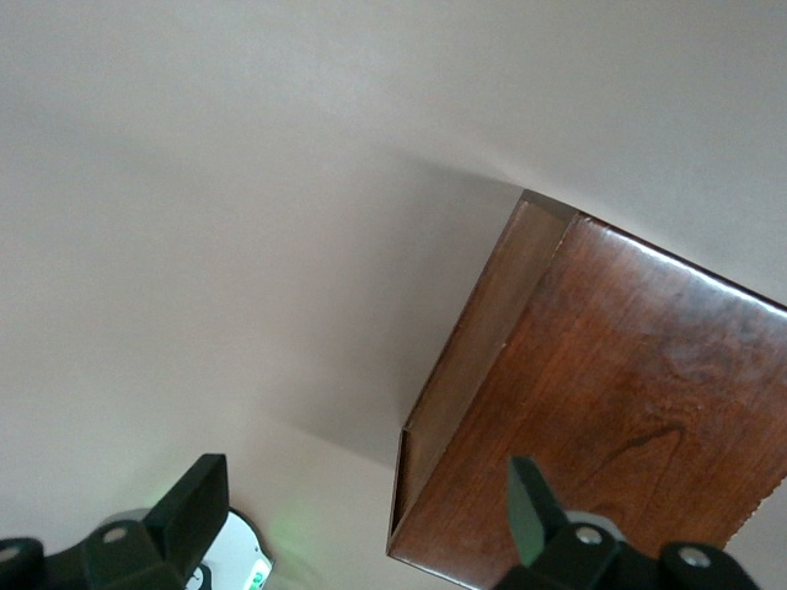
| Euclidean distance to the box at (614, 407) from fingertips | 11.0 inches |
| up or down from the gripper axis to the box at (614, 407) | down |
